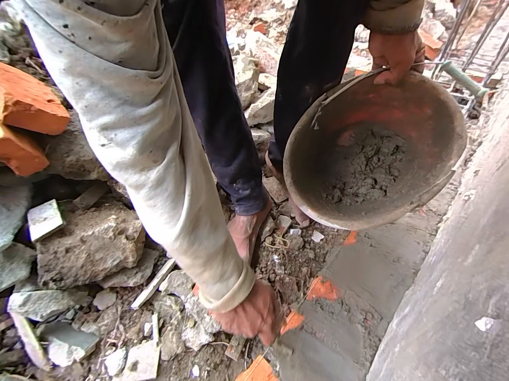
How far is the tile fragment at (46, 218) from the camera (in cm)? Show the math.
Endpoints: (28, 229), (61, 214)
Physical size ≈ 5.9 cm
Size in pixels = sqrt((61 - 28)^2 + (229 - 214)^2) = 36 px
Focal length ≈ 230 px
Distance = focal length * physical size / size in pixels = 230 * 5.9 / 36 = 37.7 cm
